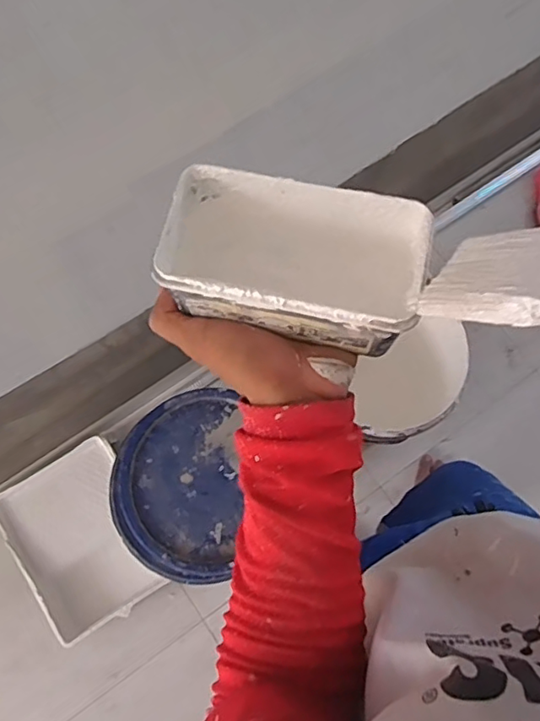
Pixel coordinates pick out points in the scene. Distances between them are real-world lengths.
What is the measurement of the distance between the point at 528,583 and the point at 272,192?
0.281m

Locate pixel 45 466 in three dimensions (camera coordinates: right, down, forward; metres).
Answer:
(-0.531, 0.250, 1.350)

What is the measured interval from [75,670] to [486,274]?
4.449ft

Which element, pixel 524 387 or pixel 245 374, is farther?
pixel 524 387

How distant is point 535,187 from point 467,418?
2.129 feet

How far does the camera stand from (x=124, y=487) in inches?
37.88

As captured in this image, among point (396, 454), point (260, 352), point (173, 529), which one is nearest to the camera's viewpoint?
point (260, 352)

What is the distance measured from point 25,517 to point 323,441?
1.136m

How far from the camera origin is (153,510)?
96.1 cm

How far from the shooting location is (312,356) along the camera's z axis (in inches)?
12.88

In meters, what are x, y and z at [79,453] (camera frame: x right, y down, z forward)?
(-0.424, 0.208, 1.273)

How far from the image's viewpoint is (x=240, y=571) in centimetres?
36.1

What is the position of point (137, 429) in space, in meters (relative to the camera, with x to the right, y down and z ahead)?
(-0.230, 0.120, 0.997)

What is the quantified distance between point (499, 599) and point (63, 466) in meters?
1.103

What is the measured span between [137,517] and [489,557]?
68.9 centimetres

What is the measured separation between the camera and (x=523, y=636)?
30.9cm

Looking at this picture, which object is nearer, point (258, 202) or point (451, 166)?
point (258, 202)

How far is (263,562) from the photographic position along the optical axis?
13.58 inches

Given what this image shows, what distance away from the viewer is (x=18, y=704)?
125.5 centimetres

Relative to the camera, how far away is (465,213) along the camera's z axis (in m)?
1.519

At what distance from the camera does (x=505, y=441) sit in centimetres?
138.5

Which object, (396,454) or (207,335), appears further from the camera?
(396,454)

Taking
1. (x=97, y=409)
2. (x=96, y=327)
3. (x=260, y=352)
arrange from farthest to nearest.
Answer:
(x=97, y=409)
(x=96, y=327)
(x=260, y=352)
